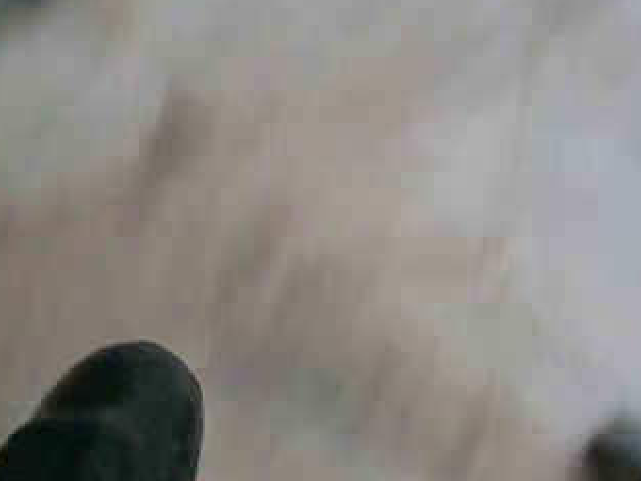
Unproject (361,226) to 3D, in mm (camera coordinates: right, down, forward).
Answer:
(34, -10, 672)

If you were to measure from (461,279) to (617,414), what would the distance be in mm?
163

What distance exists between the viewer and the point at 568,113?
0.639 metres

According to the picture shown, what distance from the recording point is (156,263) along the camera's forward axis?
2.372ft

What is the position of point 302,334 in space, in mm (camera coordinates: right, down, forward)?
(-14, 78, 682)

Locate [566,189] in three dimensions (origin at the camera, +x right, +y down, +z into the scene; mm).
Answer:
(191, -39, 638)

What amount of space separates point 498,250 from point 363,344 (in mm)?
132

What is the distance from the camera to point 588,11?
0.636m

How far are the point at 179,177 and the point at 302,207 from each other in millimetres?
112

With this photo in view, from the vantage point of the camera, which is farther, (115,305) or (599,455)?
(115,305)

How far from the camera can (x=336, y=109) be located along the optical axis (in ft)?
2.223

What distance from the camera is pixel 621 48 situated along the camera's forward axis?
63.1cm

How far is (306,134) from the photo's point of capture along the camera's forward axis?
683mm

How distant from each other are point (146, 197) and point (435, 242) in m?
0.252

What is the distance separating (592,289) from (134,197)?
39.3 centimetres

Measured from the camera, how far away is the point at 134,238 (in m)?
0.737

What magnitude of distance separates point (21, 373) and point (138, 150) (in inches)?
9.46

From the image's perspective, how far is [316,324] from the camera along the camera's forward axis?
68.0 centimetres

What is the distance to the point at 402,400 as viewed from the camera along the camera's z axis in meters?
0.664
